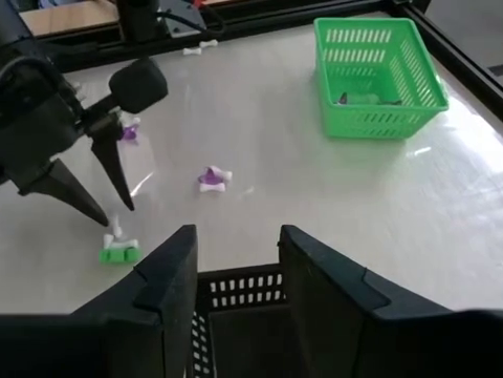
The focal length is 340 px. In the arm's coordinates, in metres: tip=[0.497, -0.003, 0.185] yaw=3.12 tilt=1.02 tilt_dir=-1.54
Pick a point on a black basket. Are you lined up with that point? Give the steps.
Black basket: pixel (244, 336)
Where the gripper would land if it went straight down: (247, 360)
Gap right in the picture ≈ -0.001 m
Gap up in the picture ≈ 0.016 m
Picture right, in the arm's axes = (cos(yaw), sin(yaw)) = (cos(3.12), sin(3.12)) = (-1.000, 0.022)
Picture up, in the arm's axes = (-sin(yaw), cos(yaw)) = (-0.022, -1.000)
Move = gap right × picture right + gap up × picture up = -0.001 × (-1.000, 0.022) + 0.016 × (-0.022, -1.000) = (0.001, -0.016) m
New position = tip + move = (0.497, -0.003) + (0.001, -0.016) = (0.498, -0.019) m
Length of the move = √(0.001² + (-0.016)²) = 0.016 m
Lined up (within 0.02 m)? 0.016 < 0.02, so yes
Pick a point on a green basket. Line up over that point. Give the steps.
Green basket: pixel (375, 67)
Where the gripper would land if it went straight down: (247, 360)
Gap right in the picture ≈ 0.178 m
Gap up in the picture ≈ 0.327 m
Picture right, in the arm's axes = (cos(yaw), sin(yaw)) = (cos(3.12), sin(3.12)) = (-1.000, 0.022)
Picture up, in the arm's axes = (-sin(yaw), cos(yaw)) = (-0.022, -1.000)
Move = gap right × picture right + gap up × picture up = 0.178 × (-1.000, 0.022) + 0.327 × (-0.022, -1.000) = (-0.185, -0.323) m
New position = tip + move = (0.497, -0.003) + (-0.185, -0.323) = (0.312, -0.326) m
Length of the move = √((-0.185)² + (-0.323)²) = 0.372 m
Lined up already (within 0.02 m)? 0.372 ≥ 0.02, so no
